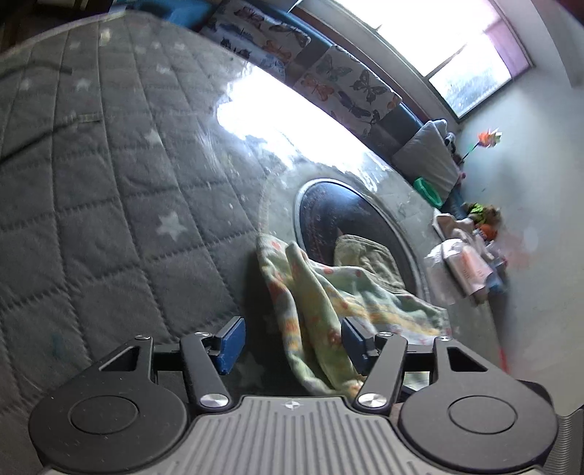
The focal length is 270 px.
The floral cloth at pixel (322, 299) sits 7.6 inches from the camera.
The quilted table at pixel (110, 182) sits 6.6 inches from the camera.
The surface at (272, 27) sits 47.2 inches from the camera.
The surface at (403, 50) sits 76.1 inches from the camera.
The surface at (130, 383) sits 2.3 inches from the camera.
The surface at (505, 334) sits 54.4 inches from the camera.
